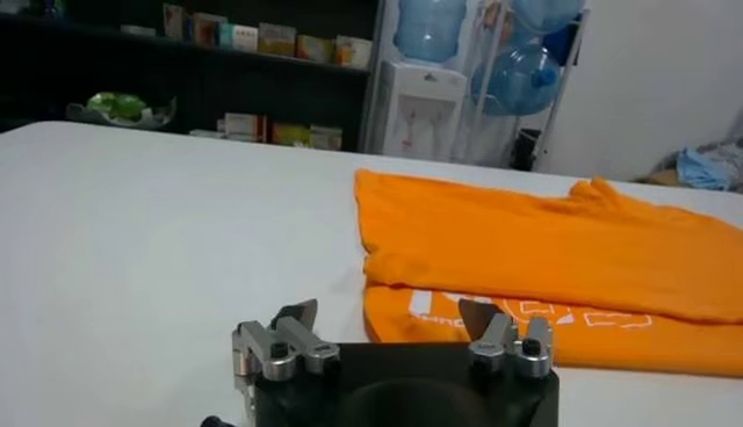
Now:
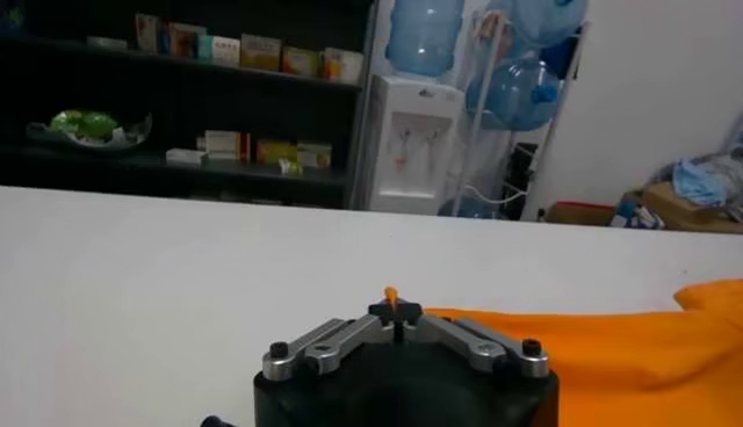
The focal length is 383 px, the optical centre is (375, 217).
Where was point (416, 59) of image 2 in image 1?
[422, 45]
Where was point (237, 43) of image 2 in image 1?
[255, 31]
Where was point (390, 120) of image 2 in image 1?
[397, 103]
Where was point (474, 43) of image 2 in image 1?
[478, 31]
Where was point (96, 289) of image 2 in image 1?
[154, 181]
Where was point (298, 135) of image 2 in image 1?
[311, 119]
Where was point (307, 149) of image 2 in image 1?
[319, 131]
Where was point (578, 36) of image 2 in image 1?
[578, 23]
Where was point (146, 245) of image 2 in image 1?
[188, 161]
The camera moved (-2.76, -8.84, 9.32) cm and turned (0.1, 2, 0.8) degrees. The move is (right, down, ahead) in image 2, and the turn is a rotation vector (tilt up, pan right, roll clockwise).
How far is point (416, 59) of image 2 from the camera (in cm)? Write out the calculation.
Same point in image 1: (422, 45)
Lens distortion: small
Corrected for the turn = (422, 45) rotated by (-0.1, -2, -0.8) degrees = (406, 46)
Shift in y = 46 - 59 = -13 px
Pixels from centre = 46 - 217 = -171 px
Depth = (focal length × move down - pixels from centre × move ahead) / shift = (383 × (-8.84) - (-171) × 9.32) / (-13) = (-3385.72 - (-1593.72)) / (-13) = -1792 / (-13) = 137.8 cm
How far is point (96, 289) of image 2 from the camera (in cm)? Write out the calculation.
Same point in image 1: (154, 181)
Lens distortion: small
Corrected for the turn = (154, 181) rotated by (-0.1, -2, -0.8) degrees = (135, 184)
Shift in y = 184 - 289 = -105 px
Pixels from centre = 184 - 217 = -33 px
Depth = (focal length × move down - pixels from centre × move ahead) / shift = (383 × (-8.84) - (-33) × 9.32) / (-105) = (-3385.72 - (-307.56)) / (-105) = -3078.16 / (-105) = 29.3 cm
